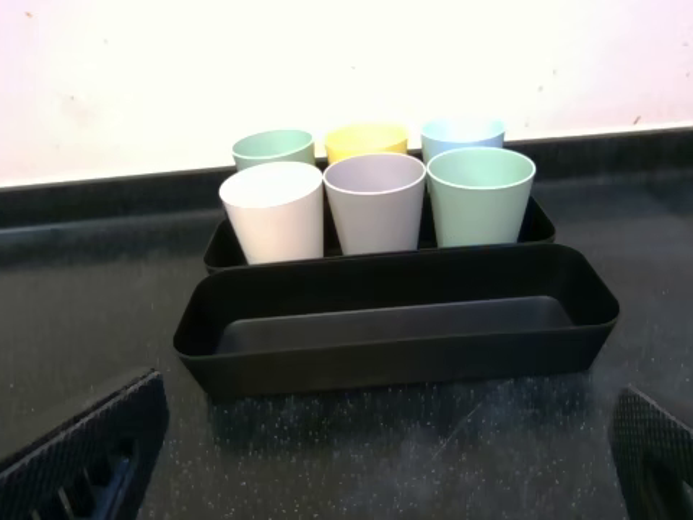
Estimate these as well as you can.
Input: Wider than 110 millimeters? I mean the teal cup at (x=475, y=192).
Output: Nope.
Input: which one closer to camera, the black tray at (x=465, y=312) or the yellow cup at (x=384, y=132)?
Output: black tray
Input: Before I go further, how long is the black tray at (x=465, y=312)? [mm] Roughly is fine. Just the number.
Output: 264
Input: How far from the camera would you say the teal cup at (x=475, y=192) is? [mm] Roughly is fine. Just the number.
Output: 311
Input: How far are the yellow cup at (x=384, y=132) and the teal cup at (x=475, y=192) from each other? [mm] Roughly is fine. Just the number.
Output: 152
